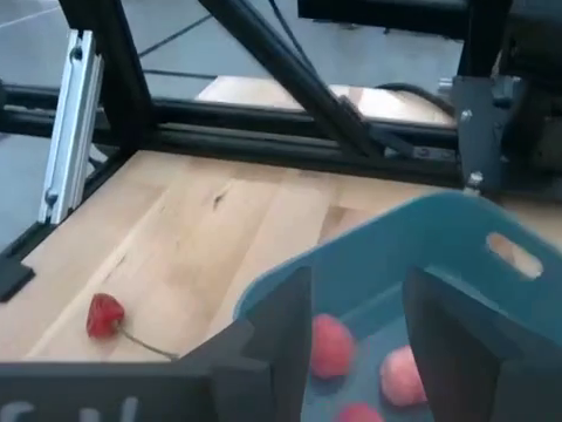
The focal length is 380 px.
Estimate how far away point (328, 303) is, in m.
0.211
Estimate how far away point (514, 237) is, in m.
0.206
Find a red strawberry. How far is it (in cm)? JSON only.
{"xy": [104, 311], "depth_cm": 21.9}
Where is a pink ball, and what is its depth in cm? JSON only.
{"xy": [331, 359], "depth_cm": 19.1}
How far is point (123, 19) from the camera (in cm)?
30.4
